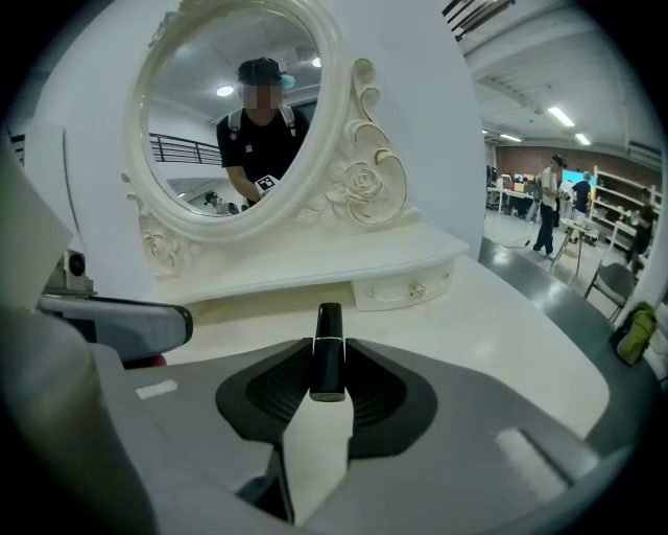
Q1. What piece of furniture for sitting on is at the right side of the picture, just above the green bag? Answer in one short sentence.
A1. It is a chair.

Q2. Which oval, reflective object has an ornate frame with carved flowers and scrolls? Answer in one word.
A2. Mirror

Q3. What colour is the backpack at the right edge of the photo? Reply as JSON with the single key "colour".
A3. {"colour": "green"}

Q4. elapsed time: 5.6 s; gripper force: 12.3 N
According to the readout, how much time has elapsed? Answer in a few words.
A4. 5.6 seconds

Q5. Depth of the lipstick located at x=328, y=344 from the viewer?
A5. around 10.4 centimetres

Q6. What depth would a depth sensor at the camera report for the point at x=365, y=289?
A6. around 22.2 centimetres

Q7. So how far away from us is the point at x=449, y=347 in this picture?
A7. around 15.7 centimetres

